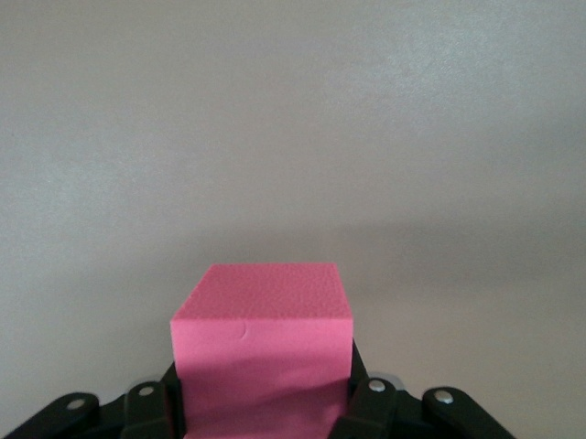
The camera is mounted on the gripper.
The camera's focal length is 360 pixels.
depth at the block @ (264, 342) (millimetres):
120
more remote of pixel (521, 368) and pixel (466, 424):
pixel (521, 368)
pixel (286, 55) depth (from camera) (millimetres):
258
